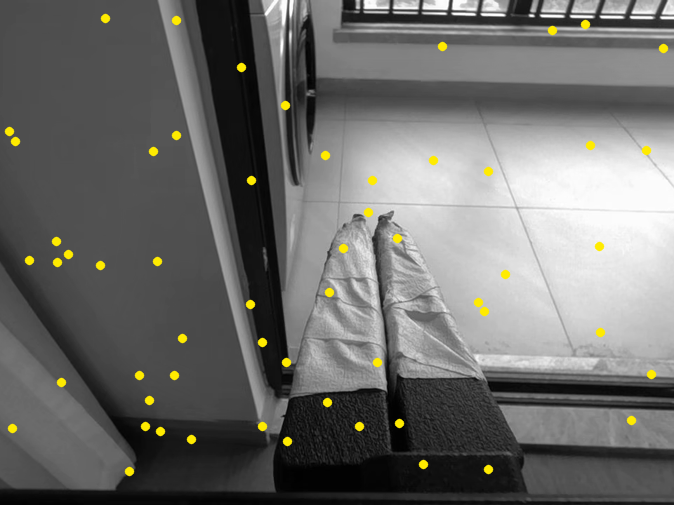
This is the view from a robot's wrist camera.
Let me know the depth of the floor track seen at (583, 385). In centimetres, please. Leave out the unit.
100.2
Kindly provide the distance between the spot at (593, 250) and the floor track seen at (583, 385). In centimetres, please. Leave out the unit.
54.1
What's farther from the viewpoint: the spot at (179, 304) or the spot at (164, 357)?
spot at (164, 357)
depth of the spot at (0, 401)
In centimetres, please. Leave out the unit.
58.5
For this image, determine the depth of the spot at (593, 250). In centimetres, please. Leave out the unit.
138.9
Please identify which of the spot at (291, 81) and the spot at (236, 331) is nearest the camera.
spot at (236, 331)
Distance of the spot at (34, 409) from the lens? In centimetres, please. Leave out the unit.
63.1
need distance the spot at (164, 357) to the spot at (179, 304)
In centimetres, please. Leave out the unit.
15.7
